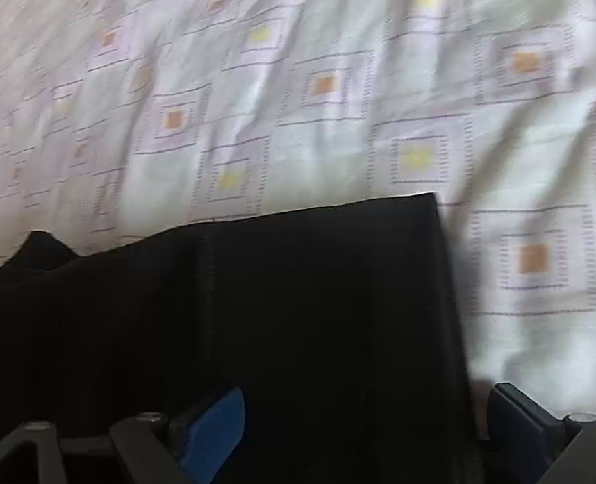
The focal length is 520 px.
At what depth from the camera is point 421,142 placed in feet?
0.643

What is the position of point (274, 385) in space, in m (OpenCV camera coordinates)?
(-0.007, 0.040, 0.143)

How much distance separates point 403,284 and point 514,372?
0.051 m

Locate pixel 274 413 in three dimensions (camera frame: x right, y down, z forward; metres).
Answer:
(-0.008, 0.048, 0.142)

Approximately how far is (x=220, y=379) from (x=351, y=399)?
0.135 ft

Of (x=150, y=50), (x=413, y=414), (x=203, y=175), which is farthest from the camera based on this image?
(x=150, y=50)

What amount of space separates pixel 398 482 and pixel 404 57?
17.2cm

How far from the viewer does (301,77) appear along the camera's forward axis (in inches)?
9.34

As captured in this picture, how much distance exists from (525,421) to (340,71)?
17.6cm

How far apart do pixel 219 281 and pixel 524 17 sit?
0.165 metres

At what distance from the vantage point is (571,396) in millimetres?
140

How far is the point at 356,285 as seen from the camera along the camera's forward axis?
0.143 m

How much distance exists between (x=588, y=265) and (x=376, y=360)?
7.9cm

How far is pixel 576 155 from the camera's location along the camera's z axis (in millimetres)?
163

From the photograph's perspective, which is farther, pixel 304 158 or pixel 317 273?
pixel 304 158

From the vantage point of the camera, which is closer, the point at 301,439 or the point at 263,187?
the point at 301,439

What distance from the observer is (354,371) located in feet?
0.444

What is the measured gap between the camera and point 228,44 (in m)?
0.272

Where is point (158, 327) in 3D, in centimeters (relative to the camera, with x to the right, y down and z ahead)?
(-4.8, 2.8, 17.0)

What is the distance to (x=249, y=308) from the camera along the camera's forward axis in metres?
0.154

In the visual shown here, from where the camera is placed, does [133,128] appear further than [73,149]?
No

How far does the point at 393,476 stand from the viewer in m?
0.124

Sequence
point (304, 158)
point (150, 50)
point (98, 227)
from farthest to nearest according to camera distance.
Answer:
1. point (150, 50)
2. point (98, 227)
3. point (304, 158)
